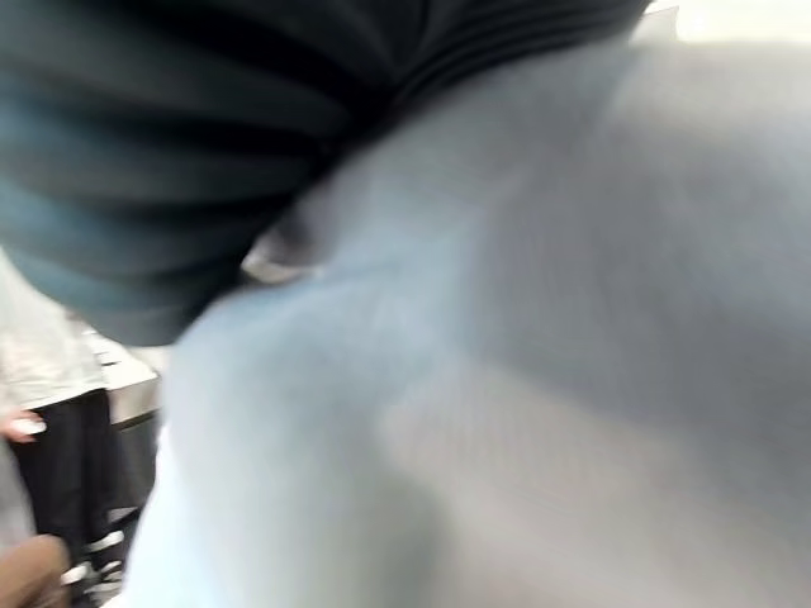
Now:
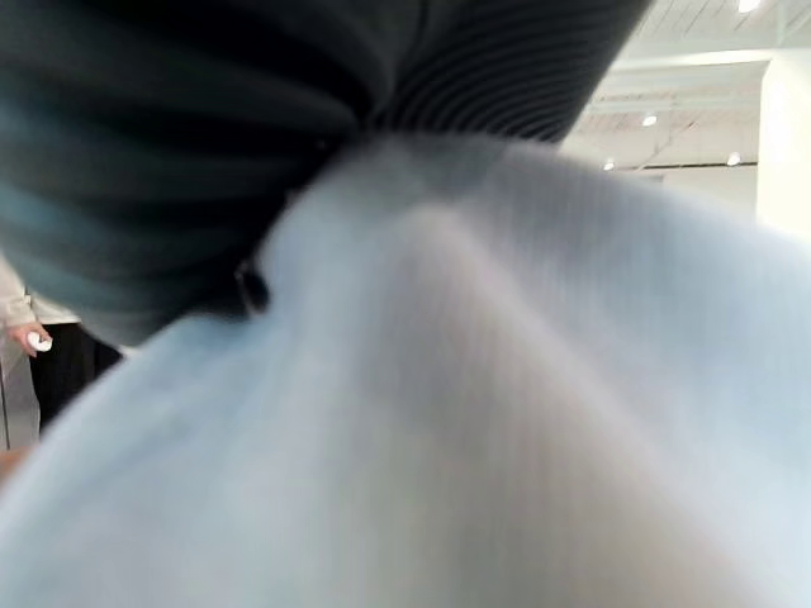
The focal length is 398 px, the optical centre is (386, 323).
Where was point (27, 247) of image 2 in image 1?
on the gripper
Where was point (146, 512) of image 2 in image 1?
out of view
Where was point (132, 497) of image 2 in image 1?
out of view
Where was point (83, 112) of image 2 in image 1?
on the gripper
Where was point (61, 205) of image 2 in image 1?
on the gripper
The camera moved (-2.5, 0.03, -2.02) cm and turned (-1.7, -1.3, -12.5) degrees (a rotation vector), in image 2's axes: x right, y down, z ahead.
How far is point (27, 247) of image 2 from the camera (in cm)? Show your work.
Match in image 1: it moves with the camera, so can't triangulate
Estimated depth ≈ 6.7 cm
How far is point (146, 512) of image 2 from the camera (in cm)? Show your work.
Match in image 1: out of view, so can't triangulate
Estimated depth ≈ 6.3 cm
